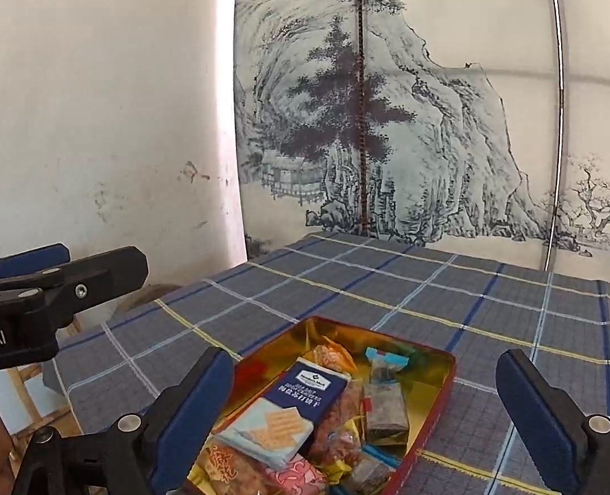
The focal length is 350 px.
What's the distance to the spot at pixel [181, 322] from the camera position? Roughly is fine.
Maybe 49 centimeters.
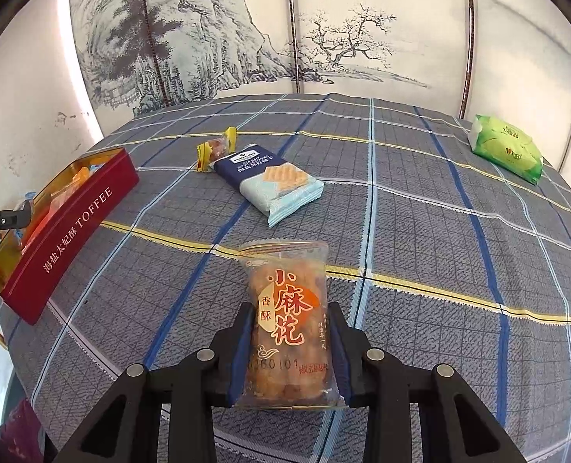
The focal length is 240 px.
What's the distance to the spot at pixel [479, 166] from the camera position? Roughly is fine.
Maybe 24 centimeters.
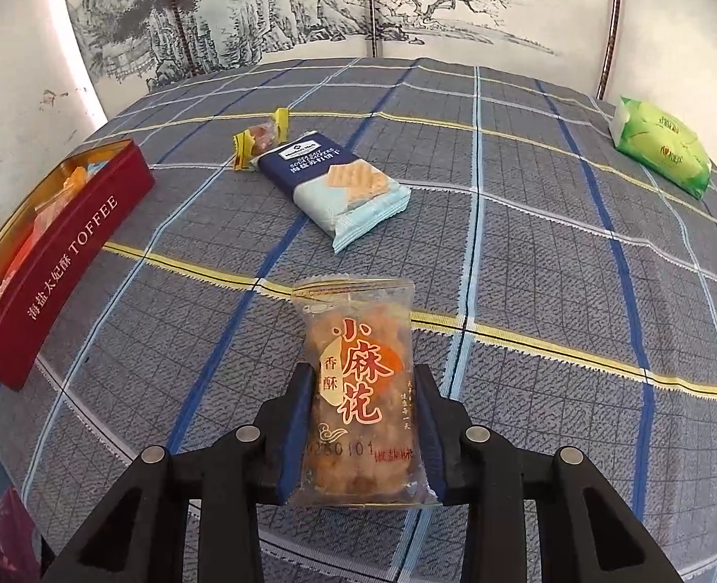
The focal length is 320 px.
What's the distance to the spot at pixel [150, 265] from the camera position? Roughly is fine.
Maybe 18 centimeters.
